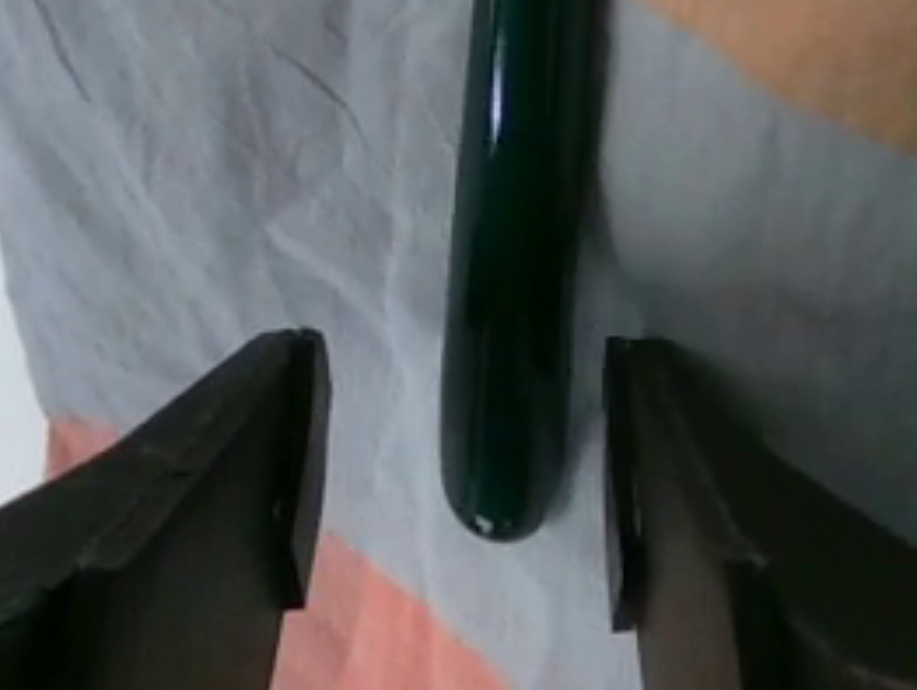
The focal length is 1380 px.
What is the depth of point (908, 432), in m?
0.121
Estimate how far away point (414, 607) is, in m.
0.192
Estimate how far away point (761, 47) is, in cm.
11.3
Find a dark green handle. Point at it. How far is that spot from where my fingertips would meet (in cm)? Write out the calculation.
Where the fingertips would meet: pixel (460, 366), depth ≈ 14.9 cm
Dark green handle: pixel (519, 201), depth ≈ 13.5 cm
Forward = object depth - fingertip depth = 13.5 - 14.9 = -1.4 cm
Right of the fingertips ≈ 0.6 cm
Down from the fingertips ≈ -1.8 cm
Total distance = sqrt(forward^2 + right^2 + down^2) = sqrt((-1.4)^2 + 0.6^2 + (-1.8)^2) = 2.4 cm
